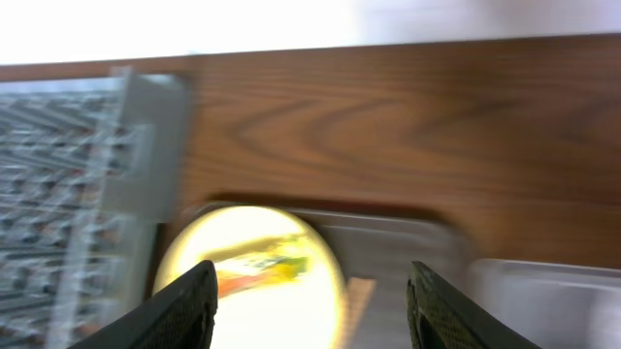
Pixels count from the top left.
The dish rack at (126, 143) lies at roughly 32.2 cm from the camera.
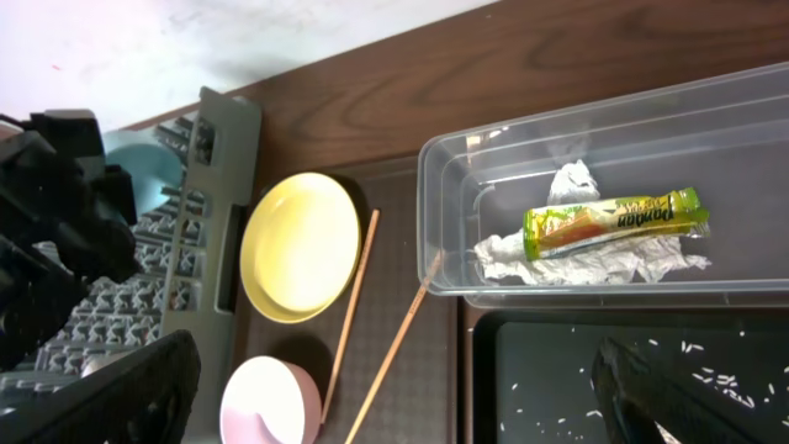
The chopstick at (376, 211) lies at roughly 47.1 cm from the camera.
